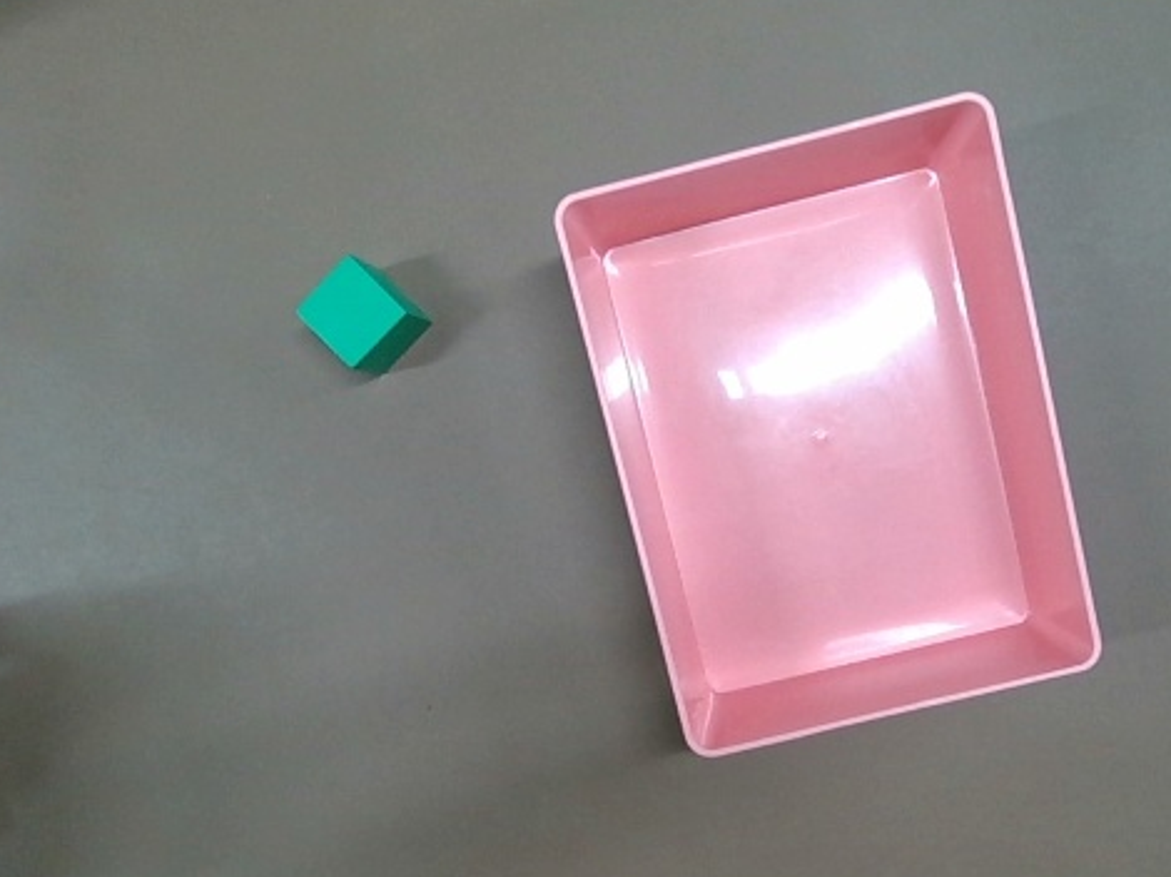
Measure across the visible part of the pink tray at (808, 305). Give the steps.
Real size ≈ 32.5 cm
Edges: (769, 146), (909, 709)
Apparent size = sqrt((909 - 769)^2 + (709 - 146)^2) = 580 px
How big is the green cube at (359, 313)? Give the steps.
Real size ≈ 6.2 cm
Edges: (326, 280), (402, 355)
Apparent size = sqrt((402 - 326)^2 + (355 - 280)^2) = 107 px
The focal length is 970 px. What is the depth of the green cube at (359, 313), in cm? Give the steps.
Distance from the camera = focal length * real size / apparent size = 970 * 6.2 / 107 = 56.2 cm
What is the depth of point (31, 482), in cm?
64.1
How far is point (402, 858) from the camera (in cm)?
67.4
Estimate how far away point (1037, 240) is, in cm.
60.7
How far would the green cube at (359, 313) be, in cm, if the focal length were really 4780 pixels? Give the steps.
Distance from the camera = focal length * real size / apparent size = 4780 * 6.2 / 107 = 277.0 cm
